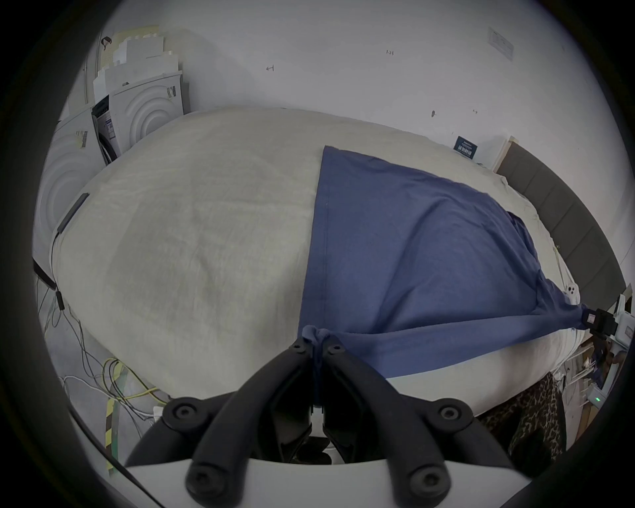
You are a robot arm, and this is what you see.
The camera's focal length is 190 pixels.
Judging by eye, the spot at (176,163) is 0.336 m from the camera.
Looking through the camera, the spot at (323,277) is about 0.204 m away.
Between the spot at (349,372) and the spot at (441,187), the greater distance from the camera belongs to the spot at (441,187).
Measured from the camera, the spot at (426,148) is 0.660 m away.
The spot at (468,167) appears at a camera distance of 0.655 m.
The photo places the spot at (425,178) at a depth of 0.384 m.
